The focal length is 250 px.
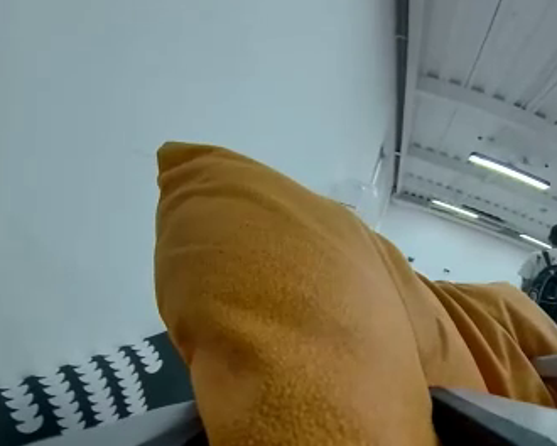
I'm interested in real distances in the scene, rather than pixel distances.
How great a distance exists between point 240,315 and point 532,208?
543.7 cm

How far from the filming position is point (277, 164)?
0.87 m

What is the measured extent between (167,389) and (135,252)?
293mm

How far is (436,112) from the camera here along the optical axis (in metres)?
2.69

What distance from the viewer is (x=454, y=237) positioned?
4071 millimetres

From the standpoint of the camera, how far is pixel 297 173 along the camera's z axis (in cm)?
101.9

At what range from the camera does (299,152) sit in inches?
38.70

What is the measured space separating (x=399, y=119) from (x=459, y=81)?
1030 millimetres

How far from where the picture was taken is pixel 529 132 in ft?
6.01

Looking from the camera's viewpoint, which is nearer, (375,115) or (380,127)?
(375,115)

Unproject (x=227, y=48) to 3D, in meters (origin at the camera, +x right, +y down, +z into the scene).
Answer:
(-0.123, -0.377, 0.526)

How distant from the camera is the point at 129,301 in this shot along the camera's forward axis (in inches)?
18.46

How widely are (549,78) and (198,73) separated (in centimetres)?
268.9

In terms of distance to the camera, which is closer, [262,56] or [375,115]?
[262,56]

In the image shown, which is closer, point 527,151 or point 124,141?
point 124,141

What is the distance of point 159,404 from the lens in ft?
1.45

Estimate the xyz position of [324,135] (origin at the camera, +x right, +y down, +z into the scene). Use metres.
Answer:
(0.201, -0.405, 1.160)
